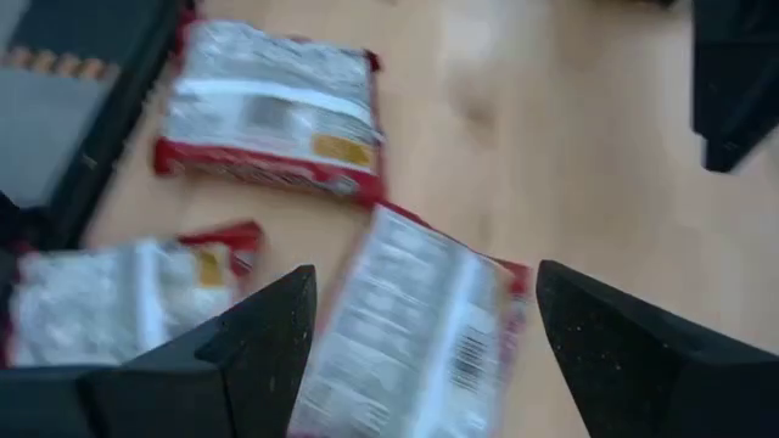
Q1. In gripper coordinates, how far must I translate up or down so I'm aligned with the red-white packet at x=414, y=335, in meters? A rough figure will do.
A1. down: 0.06

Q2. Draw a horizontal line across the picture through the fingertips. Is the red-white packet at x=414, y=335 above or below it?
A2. below

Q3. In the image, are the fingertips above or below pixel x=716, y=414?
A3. above

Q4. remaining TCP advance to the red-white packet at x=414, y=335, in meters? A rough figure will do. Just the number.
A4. 0.06

